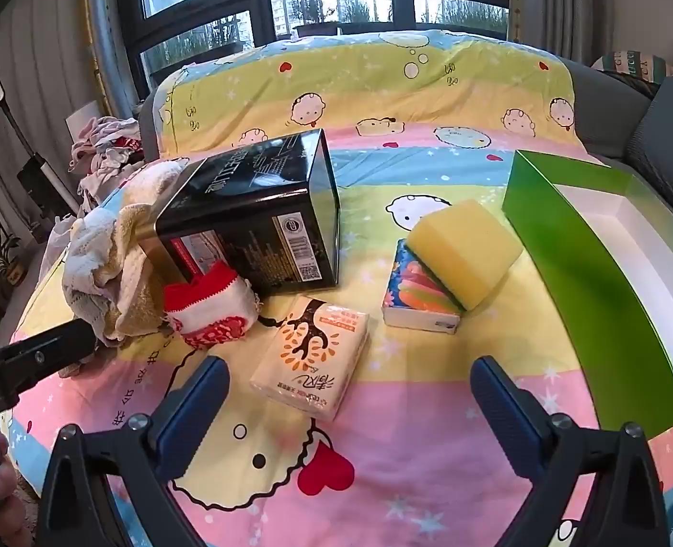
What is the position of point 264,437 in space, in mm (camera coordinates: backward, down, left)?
(-155, 99, 45)

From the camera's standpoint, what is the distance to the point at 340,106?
0.515 m

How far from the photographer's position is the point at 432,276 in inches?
7.65

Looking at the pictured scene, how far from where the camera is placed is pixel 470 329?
0.189 m

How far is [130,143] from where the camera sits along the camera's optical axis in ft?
1.931

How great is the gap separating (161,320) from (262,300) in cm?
8.6

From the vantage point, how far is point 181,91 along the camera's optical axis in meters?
0.513

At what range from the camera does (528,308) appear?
19.1 centimetres

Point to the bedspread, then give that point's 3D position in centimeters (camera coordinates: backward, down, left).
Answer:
(400, 479), at (-12.7, 11.0, -3.3)

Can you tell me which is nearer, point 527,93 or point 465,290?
point 465,290

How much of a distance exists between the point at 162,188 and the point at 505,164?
1.406 ft

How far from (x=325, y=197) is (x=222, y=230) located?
8.4cm

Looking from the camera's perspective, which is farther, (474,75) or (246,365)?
(474,75)

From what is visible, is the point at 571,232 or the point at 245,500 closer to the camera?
the point at 245,500

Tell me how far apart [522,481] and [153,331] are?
0.297 metres

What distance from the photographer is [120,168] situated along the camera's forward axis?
22.86 inches

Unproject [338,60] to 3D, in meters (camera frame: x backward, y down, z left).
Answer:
(-0.479, -0.428, 0.003)

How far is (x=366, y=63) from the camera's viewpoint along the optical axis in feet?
1.563
